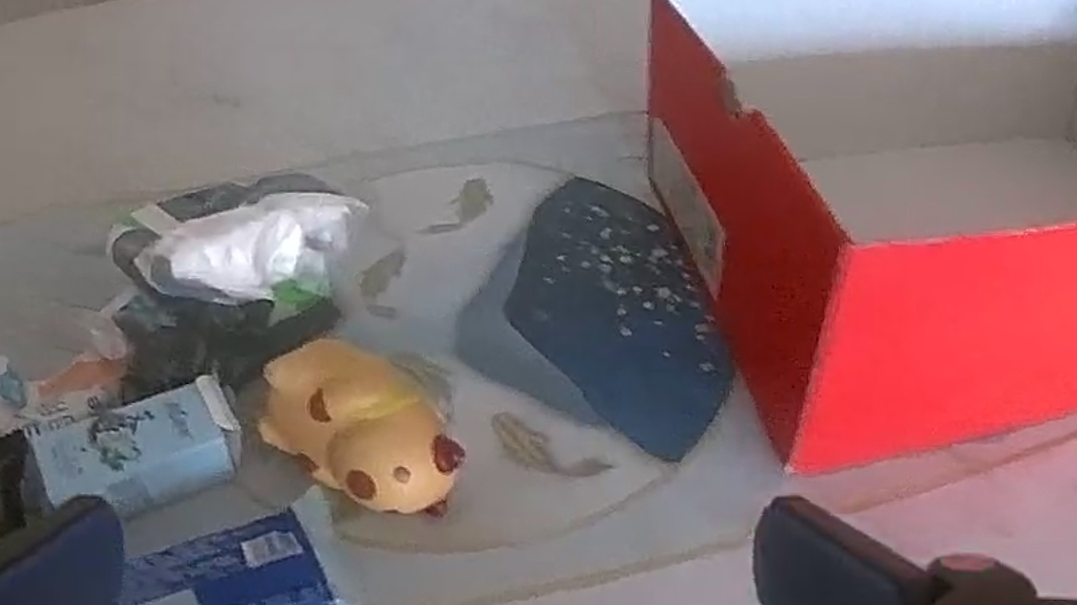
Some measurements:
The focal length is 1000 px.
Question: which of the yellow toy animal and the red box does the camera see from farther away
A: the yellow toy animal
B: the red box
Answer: B

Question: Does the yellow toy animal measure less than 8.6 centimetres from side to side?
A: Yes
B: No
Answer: A

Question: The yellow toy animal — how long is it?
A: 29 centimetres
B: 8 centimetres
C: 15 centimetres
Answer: B

